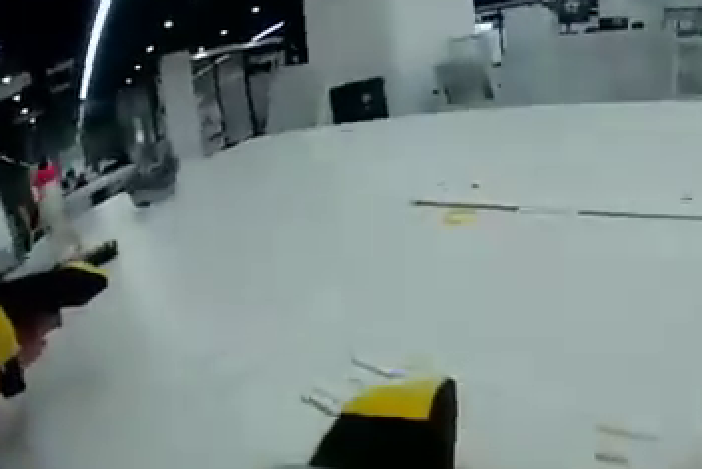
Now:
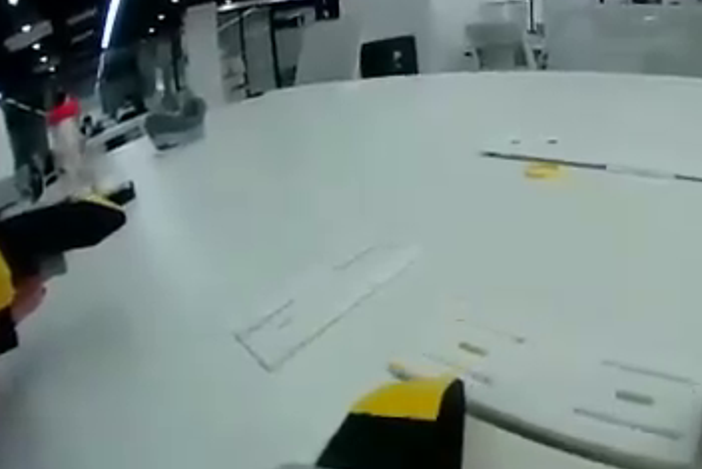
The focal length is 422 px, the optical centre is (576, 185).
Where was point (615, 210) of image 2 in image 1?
[503, 250]
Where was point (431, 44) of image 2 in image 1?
[400, 85]
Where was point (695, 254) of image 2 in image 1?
[563, 290]
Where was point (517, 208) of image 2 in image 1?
[419, 253]
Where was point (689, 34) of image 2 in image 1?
[638, 57]
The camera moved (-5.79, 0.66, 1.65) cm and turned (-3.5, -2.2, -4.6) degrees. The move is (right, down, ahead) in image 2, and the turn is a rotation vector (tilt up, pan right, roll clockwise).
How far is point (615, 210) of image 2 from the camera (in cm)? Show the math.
Match in image 1: (503, 250)
Lens distortion: small
With the camera's turn undone = (503, 250) rotated by (3.5, 2.2, 4.6) degrees = (516, 218)
Disparity in x = 516 - 615 = -99 px
Pixels from centre = 516 - 576 = -60 px
Depth = (focal length * move right - pixels from centre * move ahead) / disparity = (422 * (-5.79) - (-60) * 1.65) / (-99) = (-2443.38 - (-99)) / (-99) = -2344.38 / (-99) = 23.7 cm
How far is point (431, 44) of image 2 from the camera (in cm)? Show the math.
Match in image 1: (400, 85)
Lens distortion: too large to triangulate
Estimated depth ~ 233.4 cm
